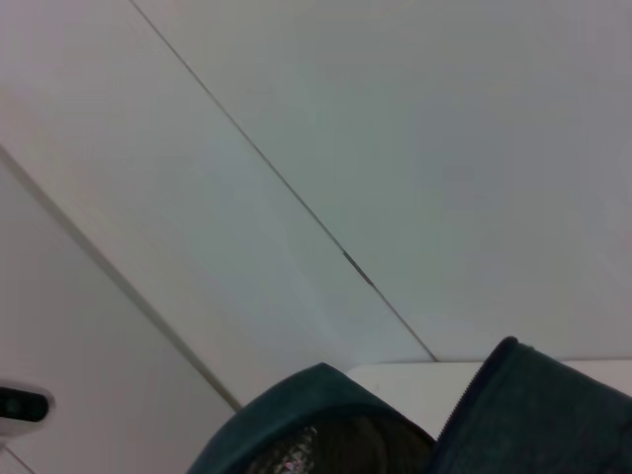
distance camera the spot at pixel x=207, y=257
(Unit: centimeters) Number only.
68.2
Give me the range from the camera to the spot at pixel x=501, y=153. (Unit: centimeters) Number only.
34.3
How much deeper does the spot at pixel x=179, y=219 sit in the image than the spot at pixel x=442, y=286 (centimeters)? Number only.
19.9
